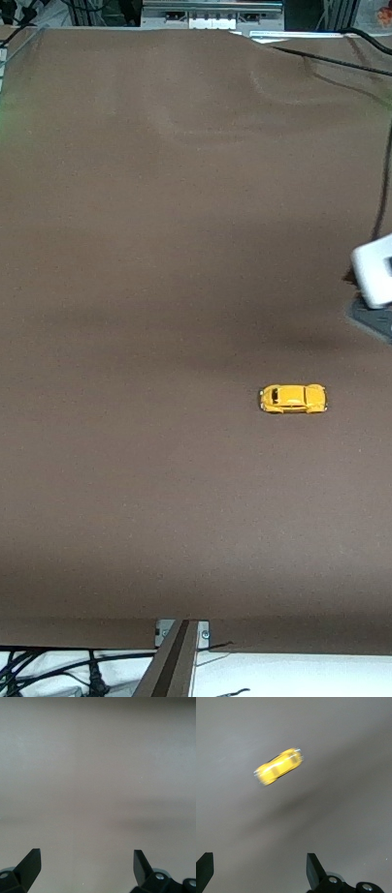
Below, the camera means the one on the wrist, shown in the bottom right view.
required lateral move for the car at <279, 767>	right
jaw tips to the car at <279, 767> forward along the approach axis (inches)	8
